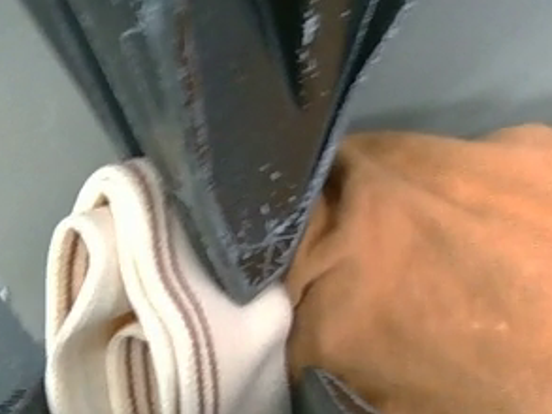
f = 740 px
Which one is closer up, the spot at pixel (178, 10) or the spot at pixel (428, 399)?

spot at pixel (178, 10)

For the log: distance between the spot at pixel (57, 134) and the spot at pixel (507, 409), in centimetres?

10.2

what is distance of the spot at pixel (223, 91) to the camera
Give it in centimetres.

9.5

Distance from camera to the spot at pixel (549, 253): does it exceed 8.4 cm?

yes

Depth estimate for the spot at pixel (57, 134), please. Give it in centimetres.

14.3

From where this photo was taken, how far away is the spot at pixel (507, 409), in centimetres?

14.2

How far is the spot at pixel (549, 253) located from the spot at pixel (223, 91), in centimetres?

7.9

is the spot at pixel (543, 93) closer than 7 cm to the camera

no

